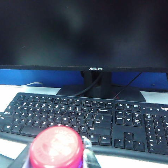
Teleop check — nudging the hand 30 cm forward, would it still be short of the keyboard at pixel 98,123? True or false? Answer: False.
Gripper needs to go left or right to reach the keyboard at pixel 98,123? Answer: Right.
